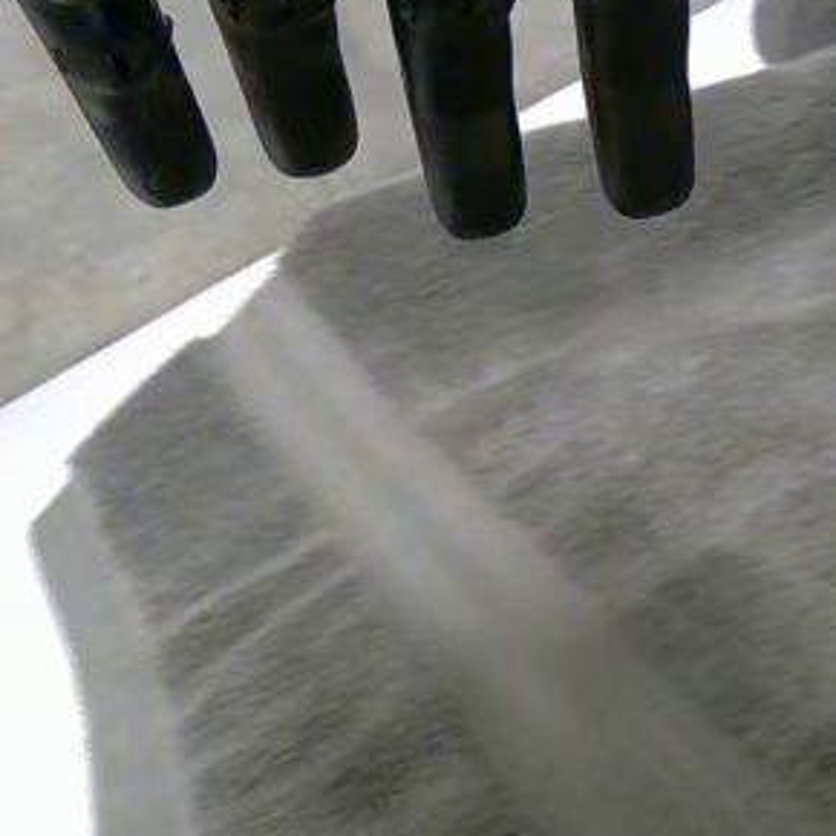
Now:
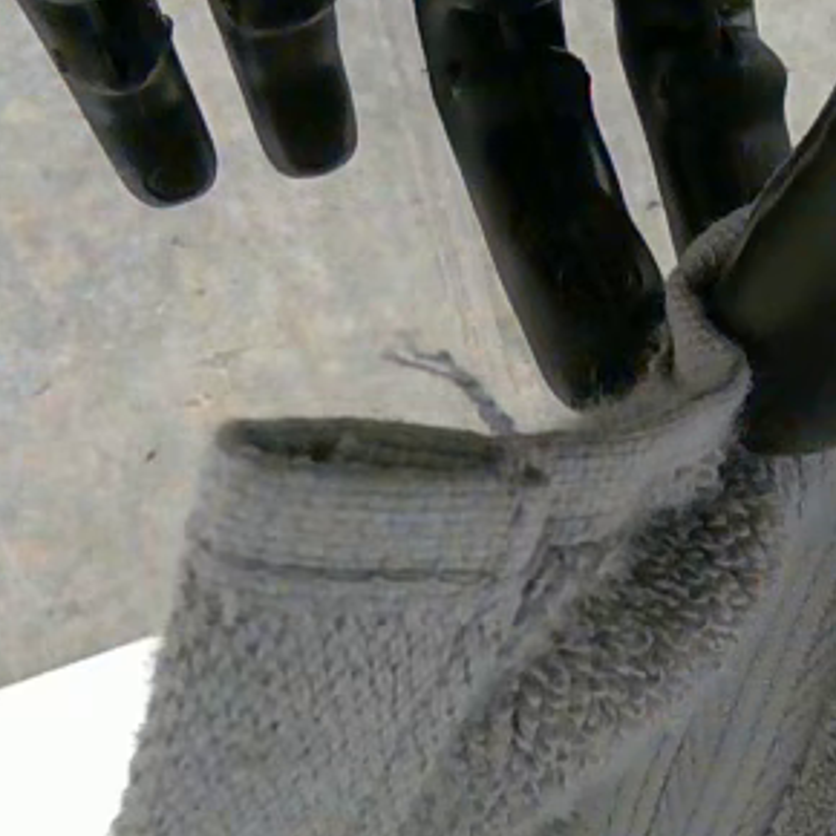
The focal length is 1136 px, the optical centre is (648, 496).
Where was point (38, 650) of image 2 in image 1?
out of view
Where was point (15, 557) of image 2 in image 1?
out of view
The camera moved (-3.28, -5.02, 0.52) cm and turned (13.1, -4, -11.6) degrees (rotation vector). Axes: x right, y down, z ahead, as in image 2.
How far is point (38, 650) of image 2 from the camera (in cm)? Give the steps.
Same point in image 1: out of view, so can't triangulate
Estimated depth ≈ 63.2 cm
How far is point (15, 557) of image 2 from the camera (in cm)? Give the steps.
Same point in image 1: out of view, so can't triangulate
Estimated depth ≈ 62.0 cm
